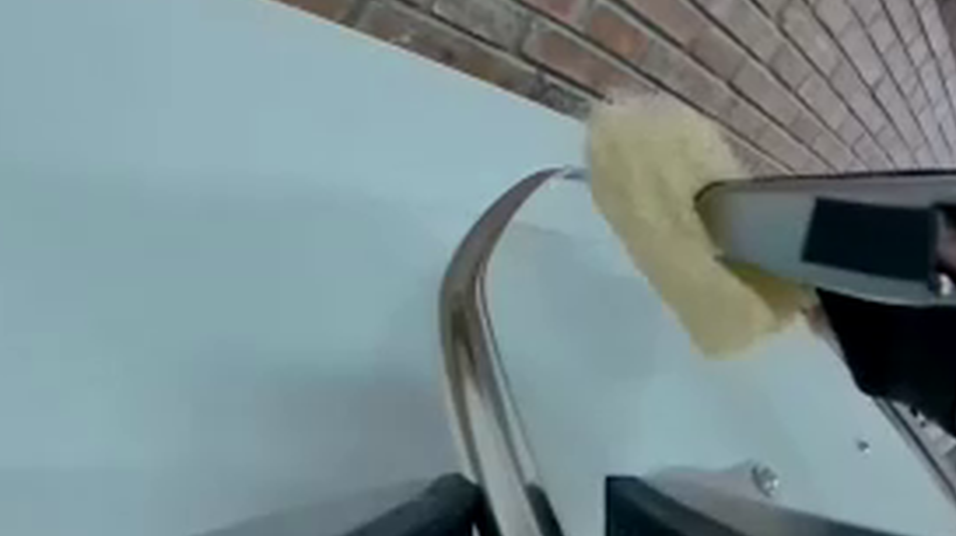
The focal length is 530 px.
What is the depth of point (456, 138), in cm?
37.4
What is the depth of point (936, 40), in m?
1.018
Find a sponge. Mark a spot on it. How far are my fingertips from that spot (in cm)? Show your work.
Where the fingertips would meet: at (569, 464), depth: about 11.0 cm
Sponge: at (667, 218), depth: about 17.2 cm
Ahead = object depth - fingertip depth = 17.2 - 11.0 = 6.2 cm
Right of the fingertips: about 3.7 cm
Down from the fingertips: about -5.4 cm
Total distance = sqrt(ahead^2 + right^2 + down^2) = sqrt(6.2^2 + 3.7^2 + (-5.4)^2) = 9.0 cm
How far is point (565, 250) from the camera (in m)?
0.311
